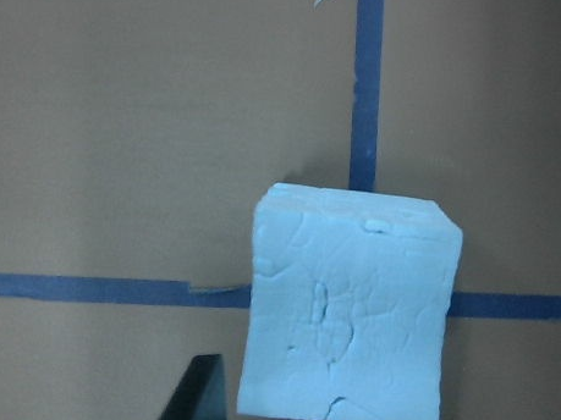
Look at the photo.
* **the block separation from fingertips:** 30 mm
